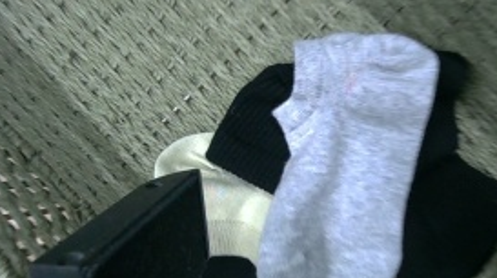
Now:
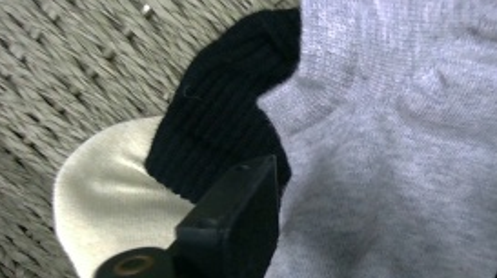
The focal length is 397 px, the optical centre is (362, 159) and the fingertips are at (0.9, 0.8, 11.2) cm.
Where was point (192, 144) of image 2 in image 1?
[234, 140]
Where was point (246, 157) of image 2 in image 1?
[265, 148]
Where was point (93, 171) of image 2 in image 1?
[175, 160]
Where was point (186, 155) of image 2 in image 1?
[230, 146]
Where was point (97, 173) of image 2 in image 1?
[177, 161]
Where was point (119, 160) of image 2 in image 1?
[189, 155]
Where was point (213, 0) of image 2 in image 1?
[249, 66]
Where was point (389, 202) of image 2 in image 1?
[345, 163]
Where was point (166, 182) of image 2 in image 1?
[218, 163]
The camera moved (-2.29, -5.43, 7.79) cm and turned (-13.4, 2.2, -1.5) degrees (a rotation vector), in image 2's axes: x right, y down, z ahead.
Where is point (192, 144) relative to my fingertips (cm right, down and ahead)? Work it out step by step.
Same point in image 1: (234, 140)
Lens distortion: small
Without the rotation = (234, 140) rotated by (13.4, -2.2, 1.5) degrees = (213, 39)
Shift in y = 39 - 144 = -105 px
Pixels from centre = 39 - 159 = -120 px
Depth = (focal length * move down - pixels from centre * move ahead) / shift = (397 * (-5.43) - (-120) * 7.79) / (-105) = (-2155.71 - (-934.8)) / (-105) = -1220.91 / (-105) = 11.6 cm
Right of the camera = (x - centre x) * depth / focal length = (192 - 362) * 11.6 / 397 = -5.0 cm
Down from the camera = (y - centre y) * depth / focal length = (144 - 159) * 11.6 / 397 = -0.4 cm
From the fingertips = (right, down, depth) - fingertips = (-5.0, -0.4, 11.6) - (0.9, 0.8, 11.2) = (-5.9, -1.2, 0.4) cm
If I closed now, would that point be between the fingertips? no
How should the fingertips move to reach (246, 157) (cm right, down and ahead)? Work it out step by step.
Same point in image 1: (265, 148)
Lens distortion: small
Without the rotation = (265, 148) rotated by (13.4, -2.2, 1.5) degrees = (246, 49)
Shift in y = 49 - 157 = -108 px
Pixels from centre = 49 - 159 = -110 px
Depth = (focal length * move down - pixels from centre * move ahead) / shift = (397 * (-5.43) - (-110) * 7.79) / (-108) = (-2155.71 - (-856.9)) / (-108) = -1298.81 / (-108) = 12.0 cm
Right of the camera = (x - centre x) * depth / focal length = (246 - 362) * 12.0 / 397 = -3.5 cm
Down from the camera = (y - centre y) * depth / focal length = (157 - 159) * 12.0 / 397 = -0.1 cm
From the fingertips = (right, down, depth) - fingertips = (-3.5, -0.1, 12.0) - (0.9, 0.8, 11.2) = (-4.4, -0.9, 0.8) cm
If I closed now, would that point be between the fingertips? maybe
